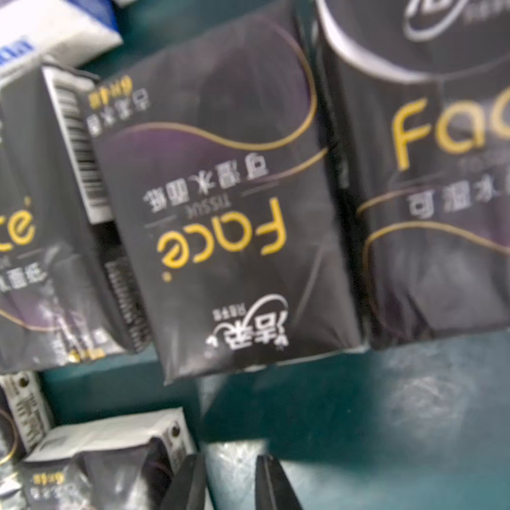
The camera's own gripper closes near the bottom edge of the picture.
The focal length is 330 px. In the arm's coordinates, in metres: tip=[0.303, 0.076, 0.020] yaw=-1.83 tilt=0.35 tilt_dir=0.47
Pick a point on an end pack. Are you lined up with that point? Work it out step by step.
End pack: pixel (107, 491)
Going straight down, the gripper lands at: (218, 481)
Error right in the picture ≈ -0.029 m
Error up in the picture ≈ 0.000 m
Picture right, in the arm's axes = (cos(yaw), sin(yaw)) = (cos(-1.83), sin(-1.83)) = (-0.256, -0.967)
Picture up, in the arm's axes = (-sin(yaw), cos(yaw)) = (0.967, -0.256)
Move = error right × picture right + error up × picture up = -0.029 × (-0.256, -0.967) + 0.000 × (0.967, -0.256) = (0.007, 0.028) m
Target = tip + move = (0.303, 0.076) + (0.007, 0.028) = (0.310, 0.104) m
Distance to move = √(0.007² + 0.028²) = 0.029 m
Lined up (within 0.02 m)? 0.029 ≥ 0.02, so no
